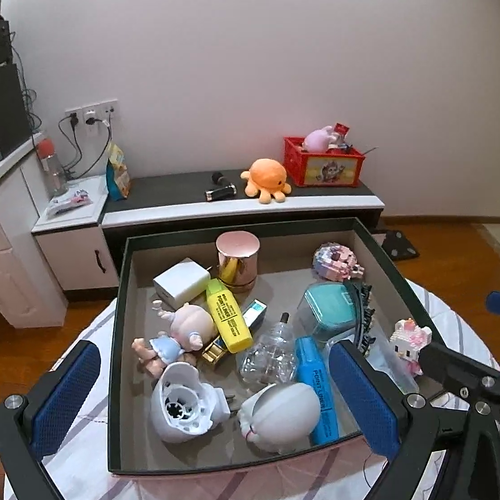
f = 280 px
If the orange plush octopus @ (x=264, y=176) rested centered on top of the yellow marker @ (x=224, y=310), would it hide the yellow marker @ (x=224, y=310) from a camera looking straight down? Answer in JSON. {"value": "yes"}
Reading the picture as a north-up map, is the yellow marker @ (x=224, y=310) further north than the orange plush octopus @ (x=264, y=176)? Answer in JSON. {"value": "no"}
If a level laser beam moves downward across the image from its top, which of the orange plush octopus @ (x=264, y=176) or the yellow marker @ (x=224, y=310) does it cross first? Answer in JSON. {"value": "the orange plush octopus"}
